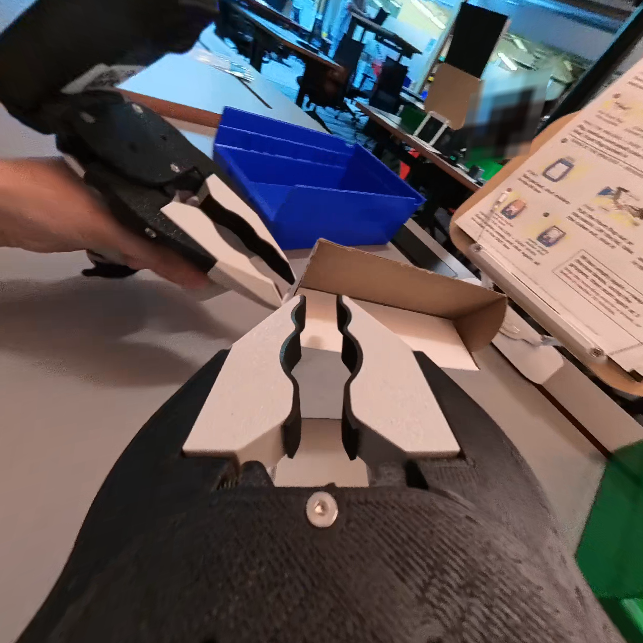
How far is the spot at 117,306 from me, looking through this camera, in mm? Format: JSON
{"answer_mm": 242}
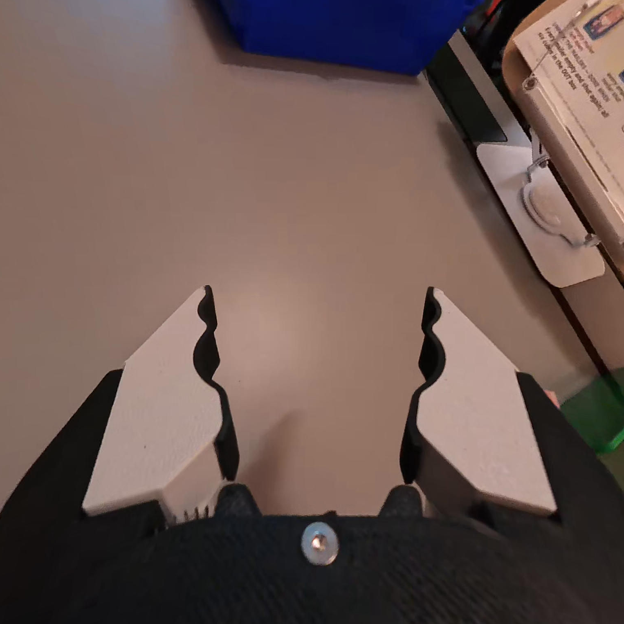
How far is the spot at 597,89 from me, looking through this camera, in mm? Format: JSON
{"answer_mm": 315}
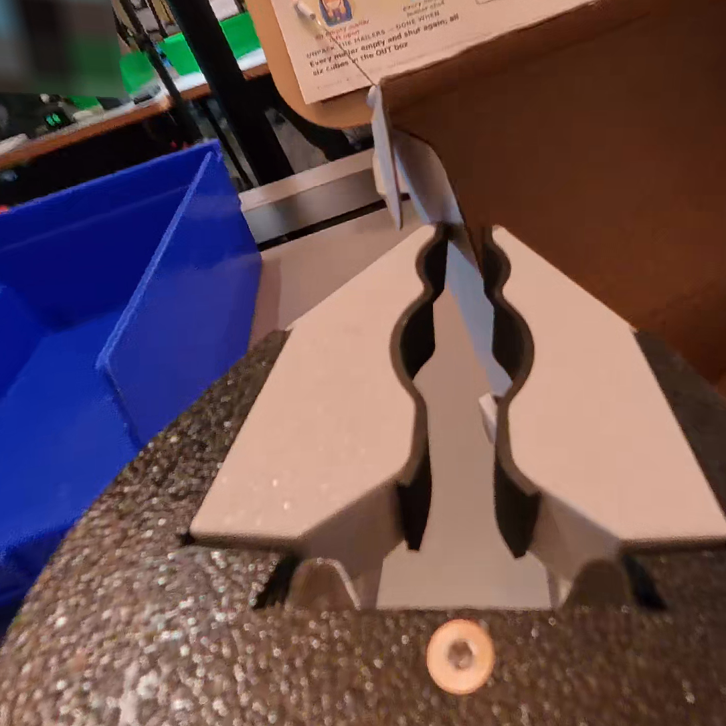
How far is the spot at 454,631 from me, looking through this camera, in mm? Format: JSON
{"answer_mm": 56}
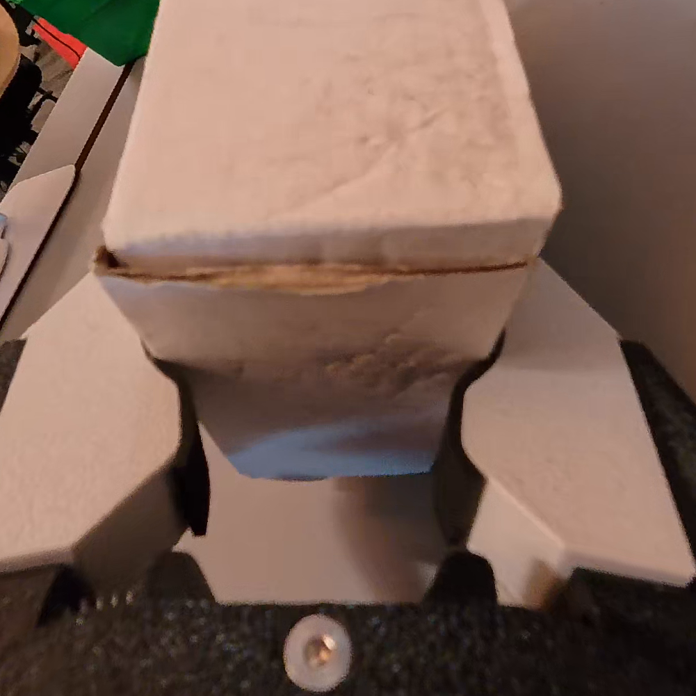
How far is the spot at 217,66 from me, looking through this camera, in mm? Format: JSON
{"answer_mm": 71}
